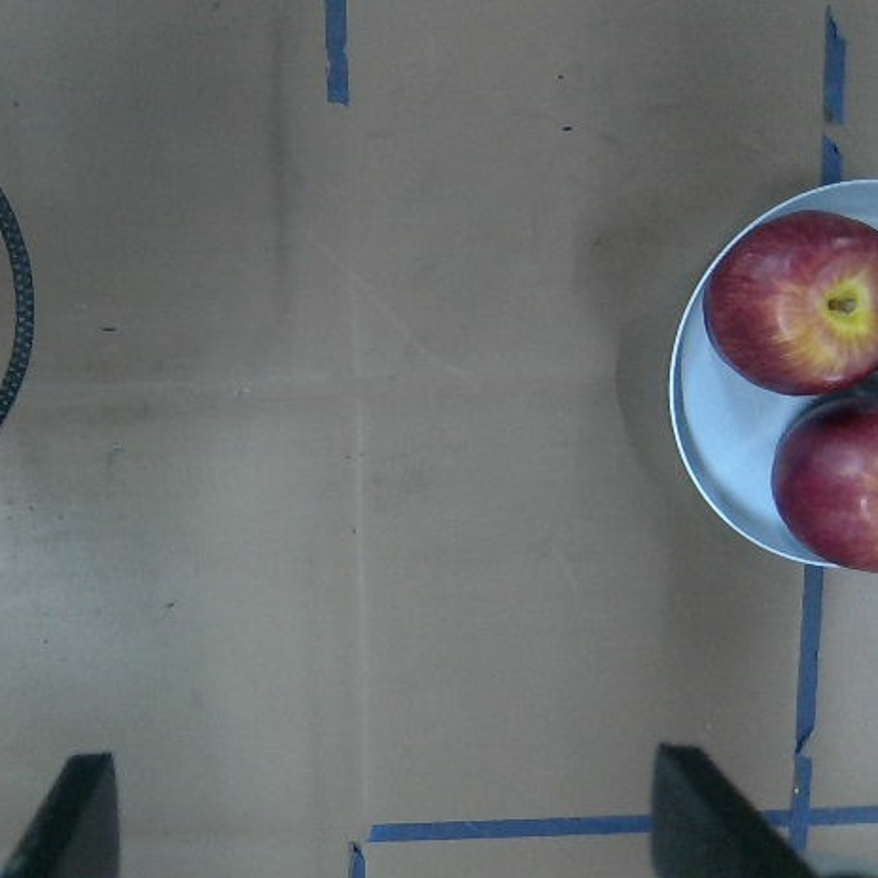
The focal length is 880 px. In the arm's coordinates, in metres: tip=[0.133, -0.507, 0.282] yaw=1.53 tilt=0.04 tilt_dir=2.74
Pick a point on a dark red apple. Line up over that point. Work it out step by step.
Dark red apple: pixel (846, 458)
Where the gripper would land: (336, 532)
Offset right in the picture ~ 0.221 m
Offset up in the picture ~ 0.036 m
Picture right, in the arm's axes = (cos(yaw), sin(yaw)) = (cos(1.53), sin(1.53)) = (0.041, 0.999)
Picture up, in the arm's axes = (-sin(yaw), cos(yaw)) = (-0.999, 0.041)
Move = offset right * picture right + offset up * picture up = 0.221 * (0.041, 0.999) + 0.036 * (-0.999, 0.041) = (-0.027, 0.222) m
Goal = tip + move = (0.133, -0.507) + (-0.027, 0.222) = (0.106, -0.285) m
Distance to move = sqrt((-0.027)**2 + 0.222**2) = 0.224 m
Already lined up (within 0.02 m)? 0.224 >= 0.02, so no
